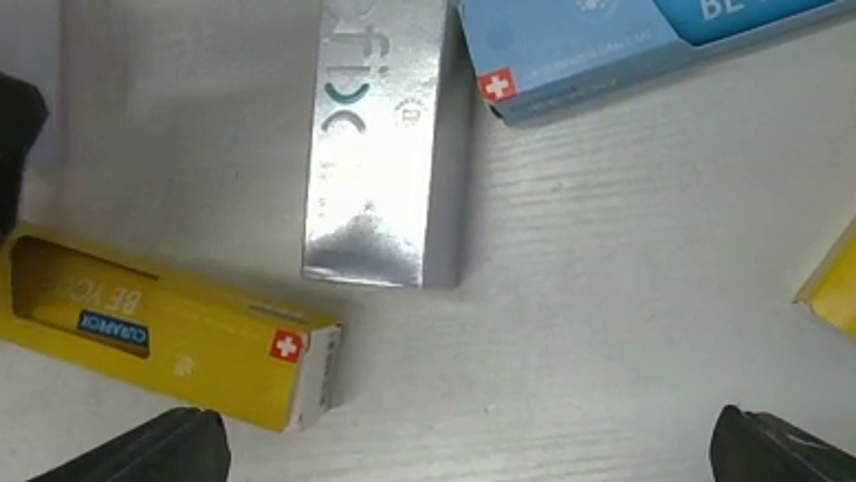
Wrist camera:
Is the hand placed to the left of the silver carton located at (x=394, y=100)? (yes/no)
No.
With a forward move of 0.3 m, do the fingertips end up beyond where they'd be level with the silver carton located at (x=394, y=100)? (yes/no)
Yes.
